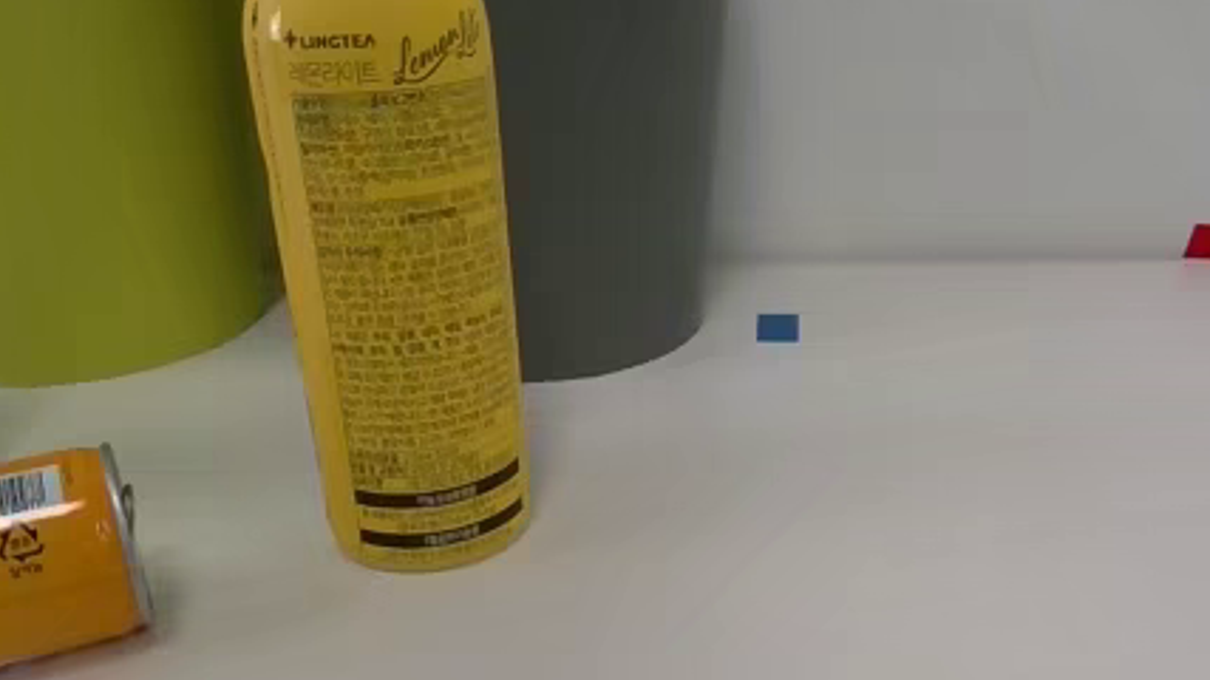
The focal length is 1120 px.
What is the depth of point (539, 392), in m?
0.46
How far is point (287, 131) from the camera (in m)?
0.27
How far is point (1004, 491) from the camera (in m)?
0.37
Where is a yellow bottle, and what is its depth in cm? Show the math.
Location: (372, 72)
Edges: (270, 188), (499, 152)
Apparent span = sqrt((499 - 270)^2 + (188 - 152)^2) = 232 px
True span: about 6.0 cm
Depth = focal length * true span / apparent span = 1120 * 6.0 / 232 = 29.0 cm
